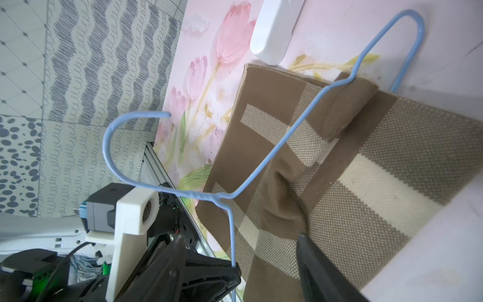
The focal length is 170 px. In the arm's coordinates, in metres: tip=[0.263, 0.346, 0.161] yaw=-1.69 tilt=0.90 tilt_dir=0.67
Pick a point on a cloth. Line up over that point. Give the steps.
Cloth: pixel (379, 156)
Where the gripper would land: (315, 209)
Gap right in the image ≈ 0.058 m
Gap up in the image ≈ 0.052 m
Image right, in the arm's axes = (cos(yaw), sin(yaw)) = (cos(-1.69), sin(-1.69)) = (-0.119, -0.993)
Image up, in the arm's axes = (-sin(yaw), cos(yaw)) = (0.993, -0.119)
Move = gap right × image right + gap up × image up = 0.058 × (-0.119, -0.993) + 0.052 × (0.993, -0.119) = (0.045, -0.064) m
Target = tip + move = (0.263, 0.346) + (0.045, -0.064) = (0.308, 0.282) m
Length of the move = √(0.045² + (-0.064)²) = 0.078 m
Lined up before the move (within 0.02 m)? 0.078 ≥ 0.02, so no
